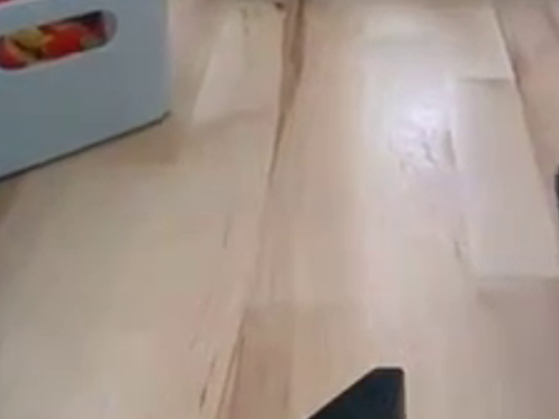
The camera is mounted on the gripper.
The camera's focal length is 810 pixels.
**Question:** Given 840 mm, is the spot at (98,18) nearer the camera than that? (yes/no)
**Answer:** yes

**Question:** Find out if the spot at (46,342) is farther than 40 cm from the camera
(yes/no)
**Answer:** no

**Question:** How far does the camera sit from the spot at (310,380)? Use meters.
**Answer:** 0.29 m

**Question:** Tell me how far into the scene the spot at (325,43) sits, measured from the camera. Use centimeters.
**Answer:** 53 cm

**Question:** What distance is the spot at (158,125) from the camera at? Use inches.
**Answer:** 18 in

